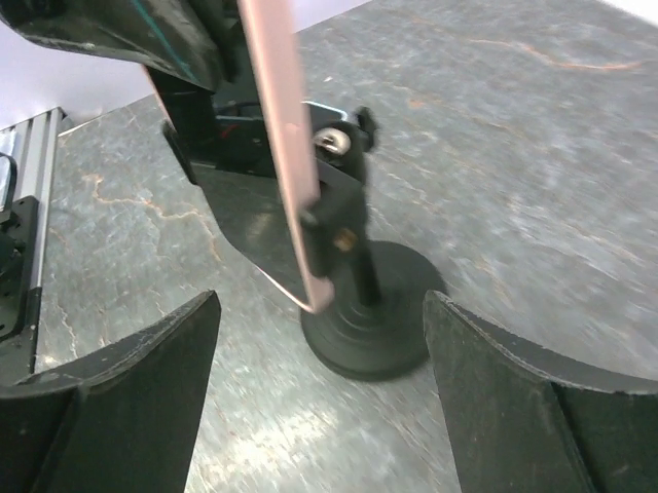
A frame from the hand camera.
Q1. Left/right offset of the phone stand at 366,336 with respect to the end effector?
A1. 0.030 m to the right.

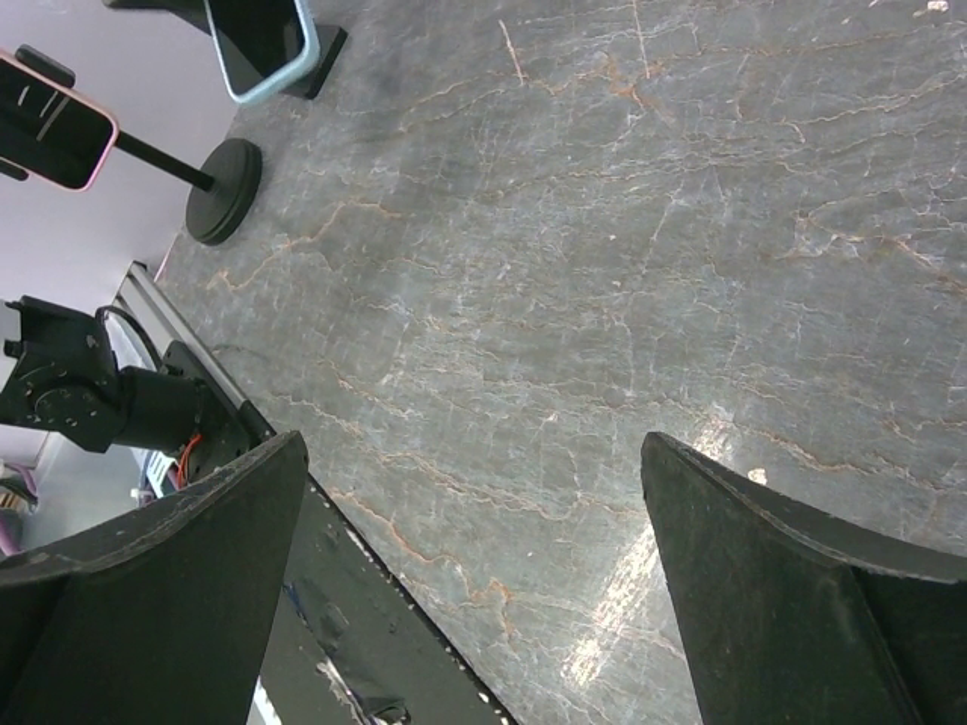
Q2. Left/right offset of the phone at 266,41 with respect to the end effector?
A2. 0.136 m to the left.

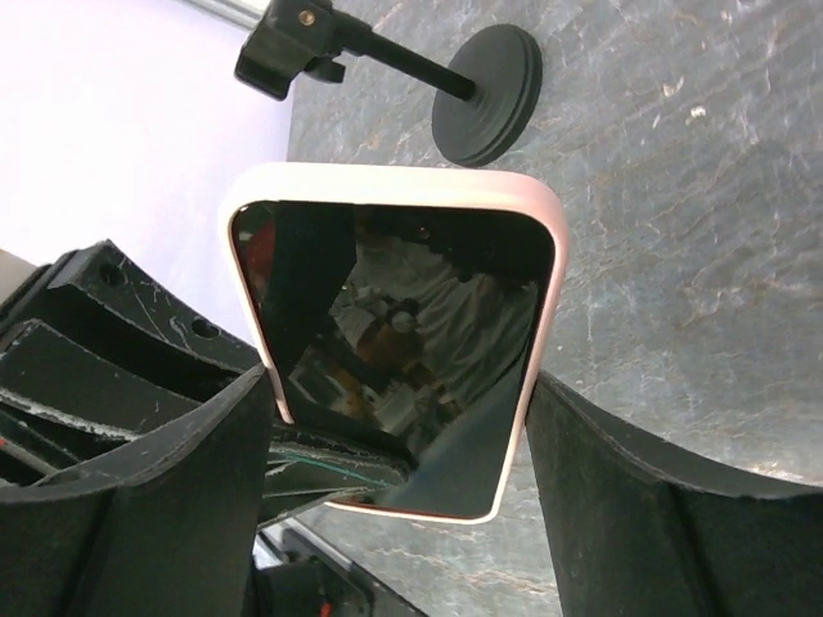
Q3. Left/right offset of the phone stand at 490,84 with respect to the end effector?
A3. 0.067 m to the right.

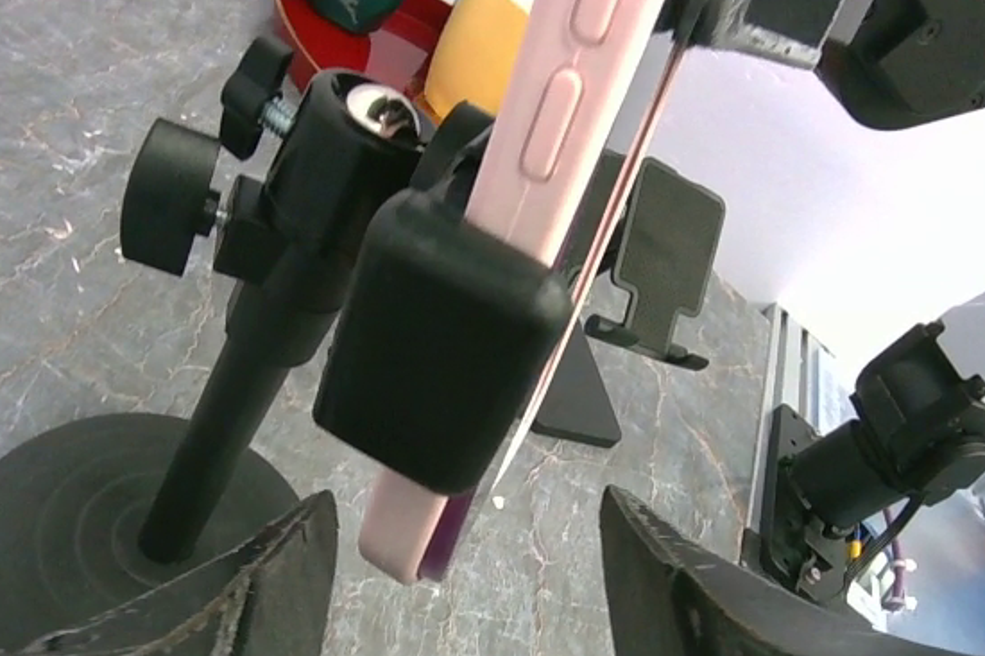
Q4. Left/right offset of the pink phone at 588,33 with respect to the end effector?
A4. 0.012 m to the right.

